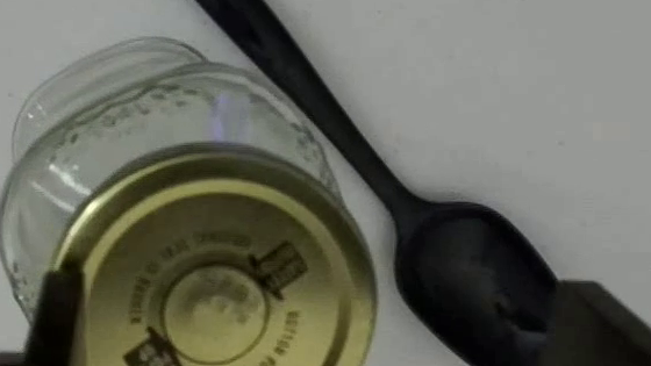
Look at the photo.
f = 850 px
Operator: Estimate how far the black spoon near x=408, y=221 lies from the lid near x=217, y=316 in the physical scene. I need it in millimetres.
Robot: 199 mm
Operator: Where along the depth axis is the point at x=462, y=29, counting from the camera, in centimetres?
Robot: 35.4 cm
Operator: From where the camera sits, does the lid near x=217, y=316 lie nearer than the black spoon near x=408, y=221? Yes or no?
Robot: yes
